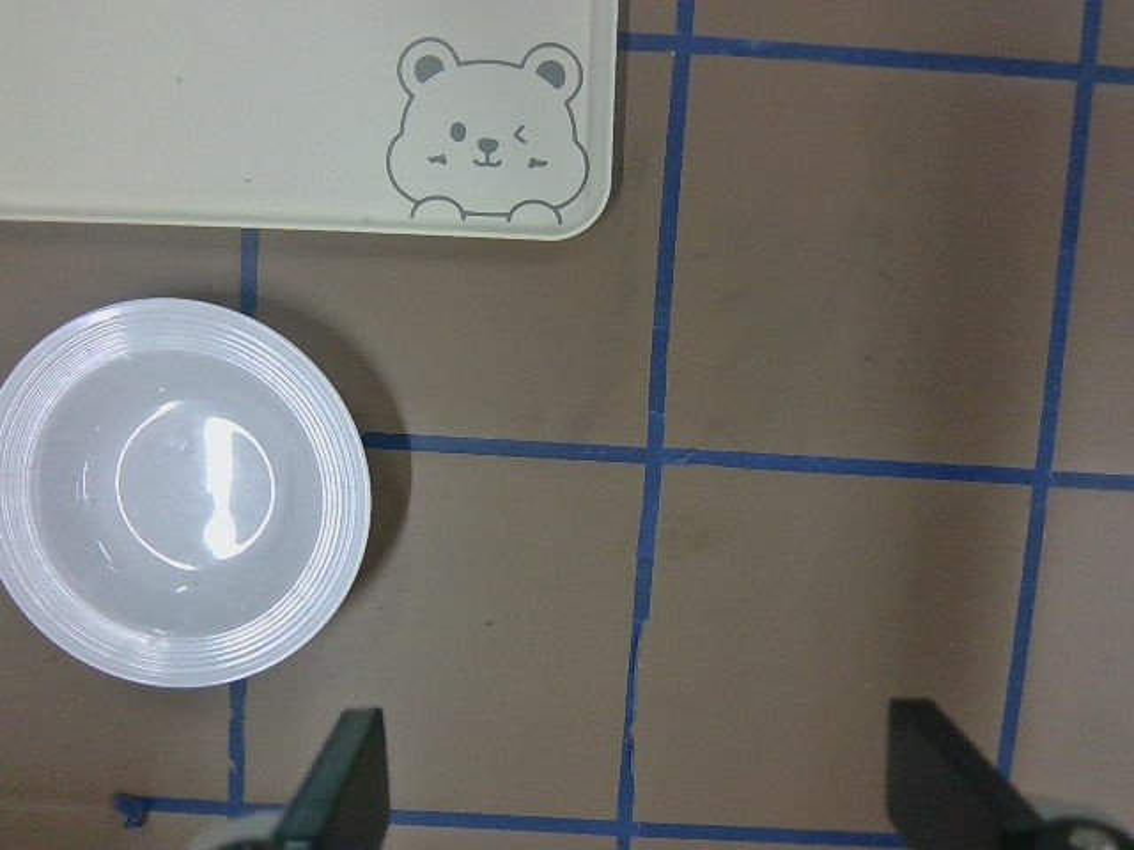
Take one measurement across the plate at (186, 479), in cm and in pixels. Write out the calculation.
Actual size: about 22.3 cm
Edges: (185, 300), (185, 686)
Apparent size = 686 - 300 = 386 px
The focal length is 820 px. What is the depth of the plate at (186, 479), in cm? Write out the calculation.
Distance from the camera = focal length * actual size / apparent size = 820 * 22.3 / 386 = 47.4 cm
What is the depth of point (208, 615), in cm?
48.7
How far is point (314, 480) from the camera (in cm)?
47.4
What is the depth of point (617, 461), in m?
0.497
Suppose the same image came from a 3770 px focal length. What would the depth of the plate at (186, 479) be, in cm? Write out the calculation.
Distance from the camera = focal length * actual size / apparent size = 3770 * 22.3 / 386 = 217.8 cm
